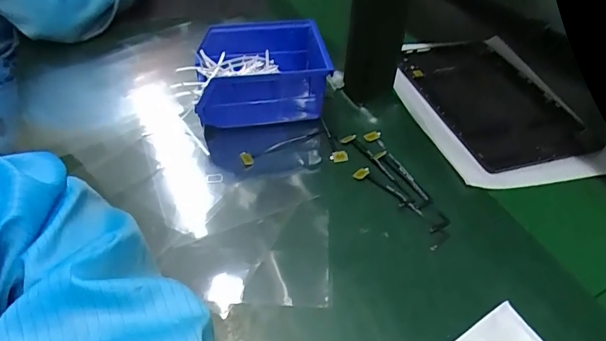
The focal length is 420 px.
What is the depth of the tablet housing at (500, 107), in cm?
50.8
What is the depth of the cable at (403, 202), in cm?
38.2
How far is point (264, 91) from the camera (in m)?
0.422
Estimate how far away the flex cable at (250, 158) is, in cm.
43.0
